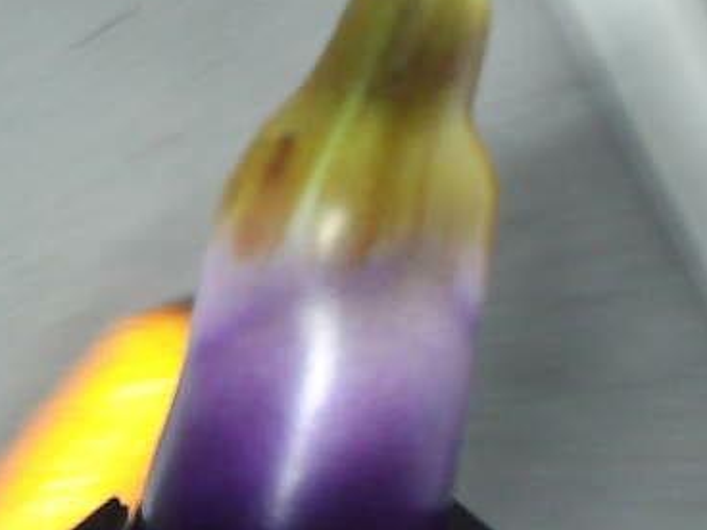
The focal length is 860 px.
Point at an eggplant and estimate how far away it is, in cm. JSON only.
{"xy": [312, 434], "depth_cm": 9.0}
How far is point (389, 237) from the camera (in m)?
0.09
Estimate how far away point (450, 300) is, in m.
0.10
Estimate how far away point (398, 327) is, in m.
0.09
